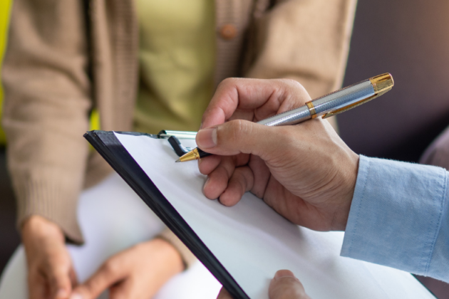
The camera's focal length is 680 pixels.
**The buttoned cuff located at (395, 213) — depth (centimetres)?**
around 43.6 centimetres

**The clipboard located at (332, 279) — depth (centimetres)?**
around 39.6 centimetres

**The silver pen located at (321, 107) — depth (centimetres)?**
around 42.3 centimetres

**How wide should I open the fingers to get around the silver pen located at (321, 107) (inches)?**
around 0.5 inches

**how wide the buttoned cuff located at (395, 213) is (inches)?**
around 2.7 inches

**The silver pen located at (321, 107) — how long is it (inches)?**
around 5.7 inches

